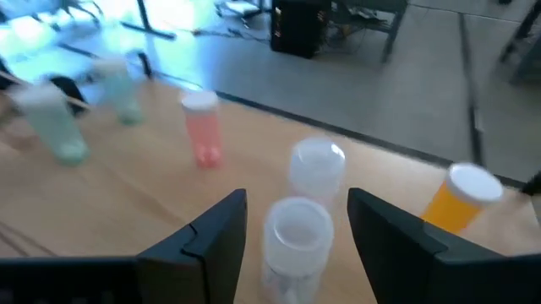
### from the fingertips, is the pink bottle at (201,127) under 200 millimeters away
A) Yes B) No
A

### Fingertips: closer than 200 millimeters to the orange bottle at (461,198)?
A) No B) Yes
B

